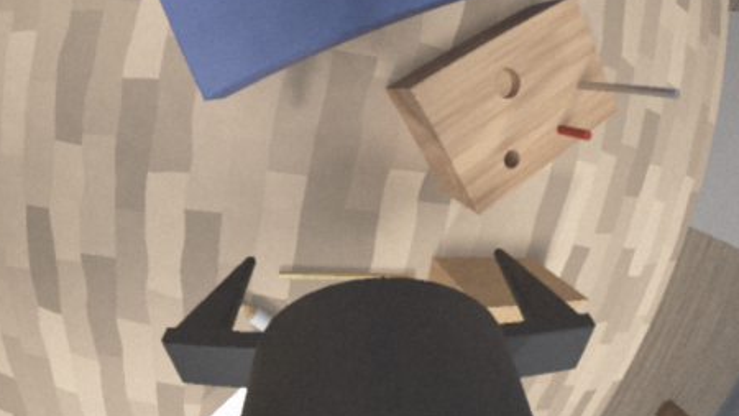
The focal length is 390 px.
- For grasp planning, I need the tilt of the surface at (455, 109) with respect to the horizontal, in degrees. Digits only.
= 0
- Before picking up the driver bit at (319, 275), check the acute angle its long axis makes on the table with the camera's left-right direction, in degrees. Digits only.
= 7
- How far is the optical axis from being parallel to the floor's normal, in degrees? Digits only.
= 21
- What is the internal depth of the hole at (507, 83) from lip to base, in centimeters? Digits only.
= 0.7
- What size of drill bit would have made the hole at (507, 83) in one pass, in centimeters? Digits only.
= 1.3
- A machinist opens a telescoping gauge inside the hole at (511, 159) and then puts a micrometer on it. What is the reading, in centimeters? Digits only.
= 0.9
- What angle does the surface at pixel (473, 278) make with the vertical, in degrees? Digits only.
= 0
